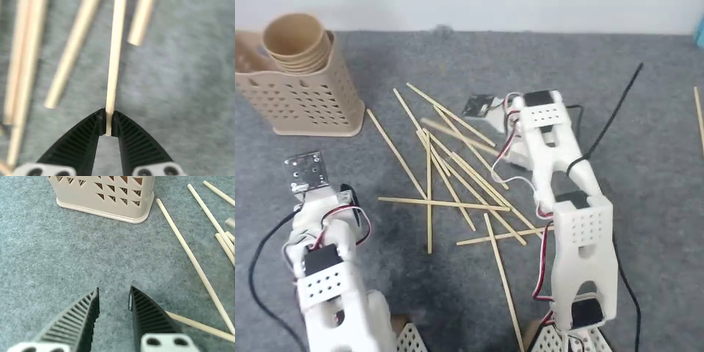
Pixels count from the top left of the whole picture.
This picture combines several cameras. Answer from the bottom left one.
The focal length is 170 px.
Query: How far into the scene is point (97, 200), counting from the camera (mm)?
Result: 226 mm, roughly.
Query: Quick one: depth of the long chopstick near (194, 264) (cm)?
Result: 19.8 cm or so.
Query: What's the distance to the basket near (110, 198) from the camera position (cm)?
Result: 21.4 cm, roughly.
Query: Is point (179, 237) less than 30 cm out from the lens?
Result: Yep
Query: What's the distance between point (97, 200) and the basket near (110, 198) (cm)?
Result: Close to 2.2 cm.
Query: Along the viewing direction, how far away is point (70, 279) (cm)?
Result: Close to 20.6 cm.
